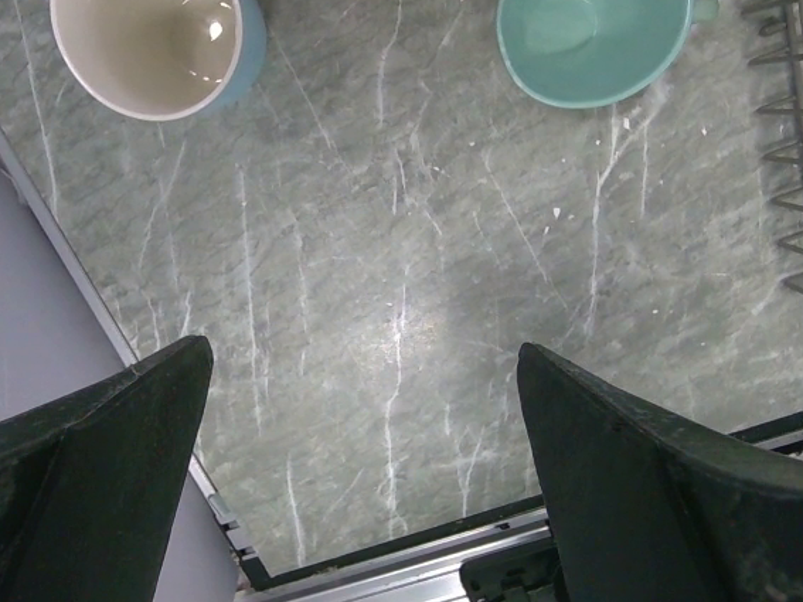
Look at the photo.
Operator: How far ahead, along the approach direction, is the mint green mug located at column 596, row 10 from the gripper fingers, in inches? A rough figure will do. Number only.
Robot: 10
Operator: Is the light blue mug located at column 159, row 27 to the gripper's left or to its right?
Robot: left
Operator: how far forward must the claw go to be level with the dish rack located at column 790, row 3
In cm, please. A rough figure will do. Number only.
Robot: 25
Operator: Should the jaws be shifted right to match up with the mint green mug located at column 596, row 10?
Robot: yes
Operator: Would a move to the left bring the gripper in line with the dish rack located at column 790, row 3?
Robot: no
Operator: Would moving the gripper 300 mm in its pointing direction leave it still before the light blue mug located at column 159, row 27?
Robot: no
